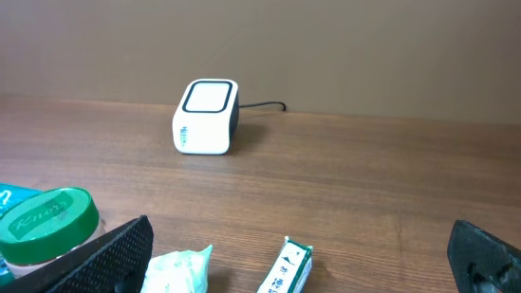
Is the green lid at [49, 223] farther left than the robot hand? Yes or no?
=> yes
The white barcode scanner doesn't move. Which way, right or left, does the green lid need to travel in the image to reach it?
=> right
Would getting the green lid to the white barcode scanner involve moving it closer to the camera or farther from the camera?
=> farther
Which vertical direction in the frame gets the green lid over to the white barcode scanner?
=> up
